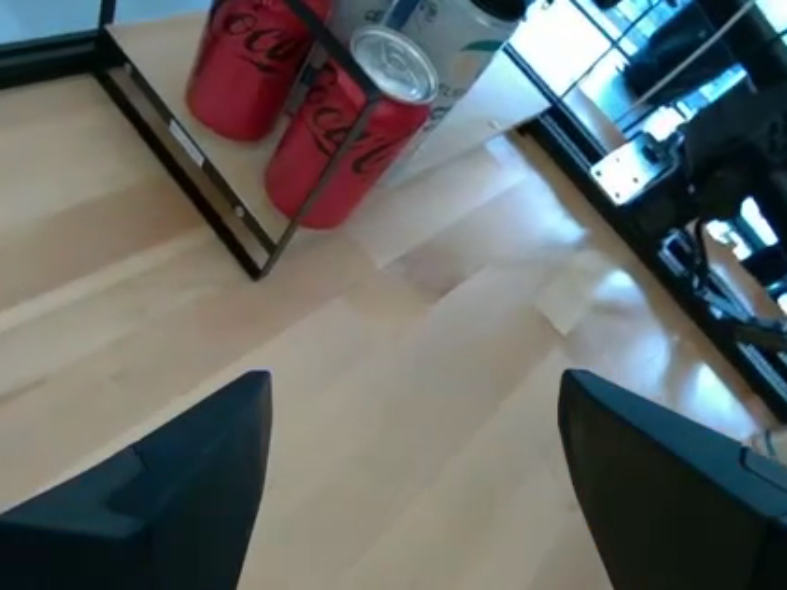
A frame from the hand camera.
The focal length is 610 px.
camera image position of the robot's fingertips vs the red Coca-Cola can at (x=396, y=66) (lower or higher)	lower
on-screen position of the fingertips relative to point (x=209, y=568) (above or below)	above
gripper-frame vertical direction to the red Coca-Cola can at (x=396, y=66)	up
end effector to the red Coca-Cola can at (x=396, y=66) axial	10 inches
